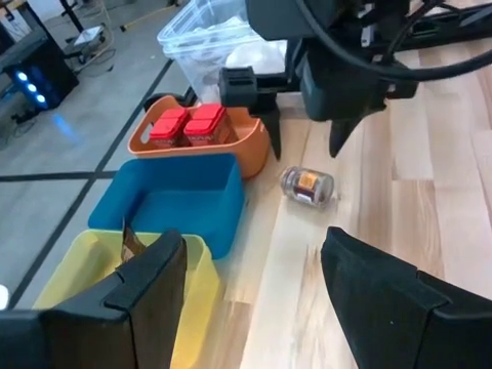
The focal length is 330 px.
Prompt: Would a 1.9 centimeters slot accommodate the round spice container at (306, 185) widthwise?
[1] No
[2] Yes
Response: 1

Prompt: i need the depth for the orange bin at (250, 148)
[1] 24.5 centimeters
[2] 45.3 centimeters
Response: 2

Prompt: How far is the orange bin at (250, 148) from the yellow bin at (92, 257)?
[1] 25.9 centimeters
[2] 98.6 centimeters
[3] 50.6 centimeters
[4] 13.3 centimeters
Response: 1

Prompt: what length is the round spice container at (306, 185)
[1] 6.5 centimeters
[2] 10.9 centimeters
[3] 3.9 centimeters
Response: 1

